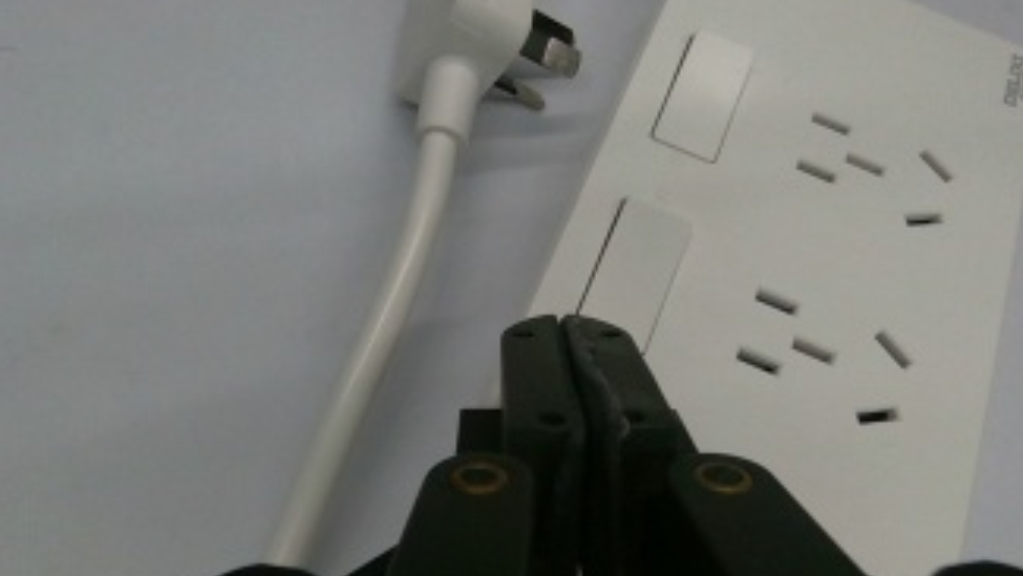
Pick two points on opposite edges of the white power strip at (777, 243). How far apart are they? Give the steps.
Real size ~ 8.3 cm
Endpoints: (592, 168), (997, 333)
Size in pixels = sqrt((997 - 592)**2 + (333 - 168)**2) = 437 px
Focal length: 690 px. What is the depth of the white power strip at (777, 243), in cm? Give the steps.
Depth = focal length * real size / size in pixels = 690 * 8.3 / 437 = 13.1 cm
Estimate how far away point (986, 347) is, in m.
0.128
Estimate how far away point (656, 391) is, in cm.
8.4
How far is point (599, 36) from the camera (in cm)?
17.2
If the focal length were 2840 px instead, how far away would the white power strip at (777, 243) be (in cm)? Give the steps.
Depth = focal length * real size / size in pixels = 2840 * 8.3 / 437 = 53.9 cm
